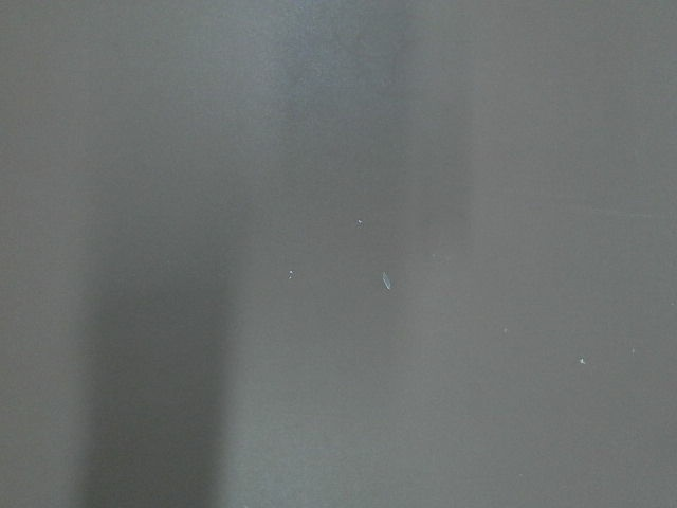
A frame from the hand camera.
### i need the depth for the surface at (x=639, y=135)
approx. 401 mm

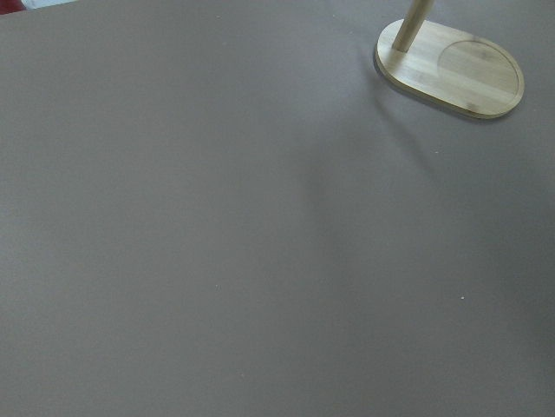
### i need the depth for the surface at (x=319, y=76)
approx. 556 mm

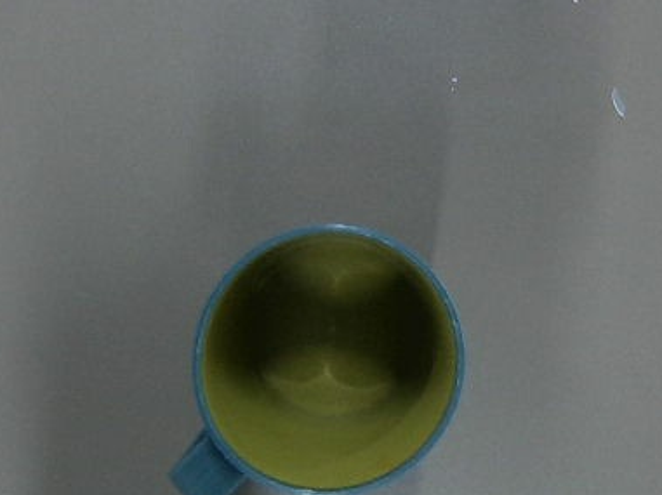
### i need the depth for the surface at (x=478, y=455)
approx. 349 mm

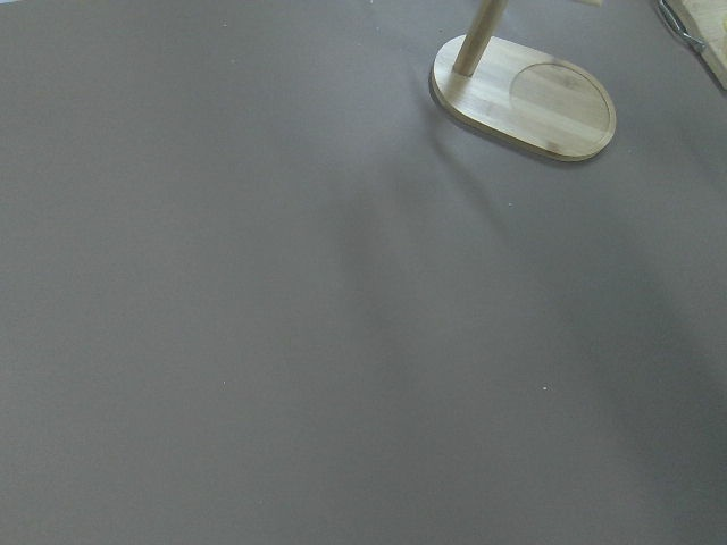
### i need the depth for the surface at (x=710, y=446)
approx. 483 mm

